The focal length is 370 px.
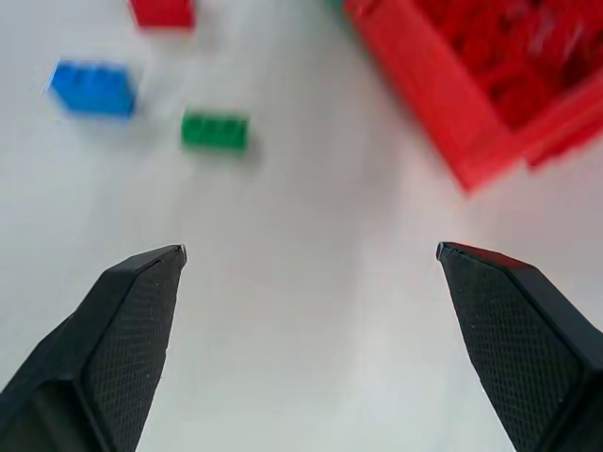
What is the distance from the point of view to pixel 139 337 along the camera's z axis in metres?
0.07

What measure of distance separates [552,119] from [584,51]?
90mm

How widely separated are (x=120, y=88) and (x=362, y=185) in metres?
0.13

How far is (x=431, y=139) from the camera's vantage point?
7.68 inches

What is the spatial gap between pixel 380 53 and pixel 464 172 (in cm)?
7.9

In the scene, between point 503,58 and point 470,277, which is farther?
point 503,58

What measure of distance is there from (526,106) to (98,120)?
22.4 centimetres

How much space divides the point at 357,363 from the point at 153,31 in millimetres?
220

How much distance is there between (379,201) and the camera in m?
0.20

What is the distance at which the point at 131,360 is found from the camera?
0.07 meters

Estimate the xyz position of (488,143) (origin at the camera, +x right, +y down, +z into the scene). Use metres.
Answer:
(0.087, -0.037, 0.169)

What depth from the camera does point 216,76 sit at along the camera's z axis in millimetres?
215

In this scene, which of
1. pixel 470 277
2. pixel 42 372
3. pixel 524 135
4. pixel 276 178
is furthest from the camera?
pixel 276 178

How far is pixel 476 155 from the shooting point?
0.18 metres

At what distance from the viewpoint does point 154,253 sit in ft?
0.29

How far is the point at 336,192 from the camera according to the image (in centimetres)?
19.5

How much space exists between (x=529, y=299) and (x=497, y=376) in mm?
19

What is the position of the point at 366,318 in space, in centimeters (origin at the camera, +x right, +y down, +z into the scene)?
(3.2, 4.3, 17.1)

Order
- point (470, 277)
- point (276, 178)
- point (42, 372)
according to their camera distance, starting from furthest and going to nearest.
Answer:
1. point (276, 178)
2. point (470, 277)
3. point (42, 372)

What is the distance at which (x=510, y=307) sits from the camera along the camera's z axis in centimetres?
7.2

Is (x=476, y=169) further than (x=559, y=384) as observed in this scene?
Yes

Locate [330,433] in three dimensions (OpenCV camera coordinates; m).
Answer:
(0.013, 0.086, 0.152)
